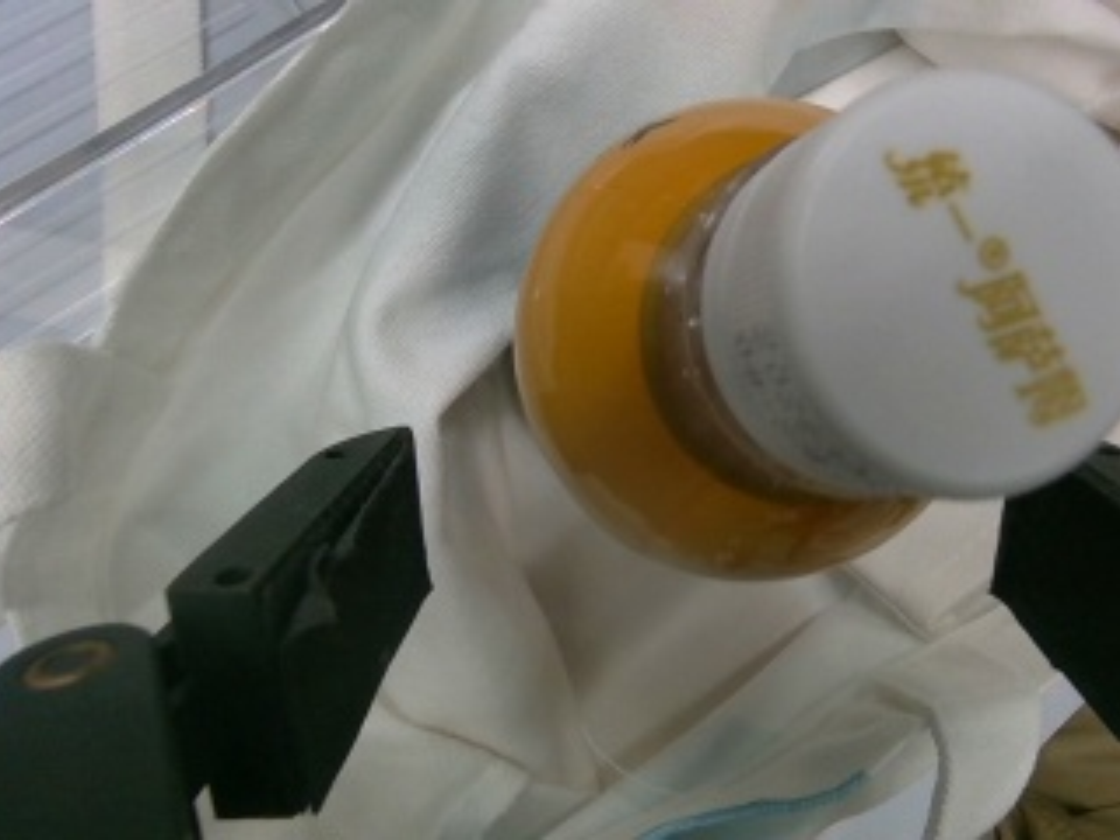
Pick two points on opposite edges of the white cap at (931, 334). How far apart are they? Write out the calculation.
Real size ≈ 2.6 cm
Edge pixels: (931, 75), (931, 495)
Size in the image = 495 − 75 = 420 px
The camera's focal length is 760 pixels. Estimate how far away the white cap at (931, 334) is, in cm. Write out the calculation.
Depth = focal length × real size ÷ size in the image = 760 × 2.6 ÷ 420 = 4.7 cm
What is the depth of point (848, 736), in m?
0.149
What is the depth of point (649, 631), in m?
0.217
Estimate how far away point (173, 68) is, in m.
0.190
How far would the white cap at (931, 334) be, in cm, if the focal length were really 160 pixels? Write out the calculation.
Depth = focal length × real size ÷ size in the image = 160 × 2.6 ÷ 420 = 1.0 cm
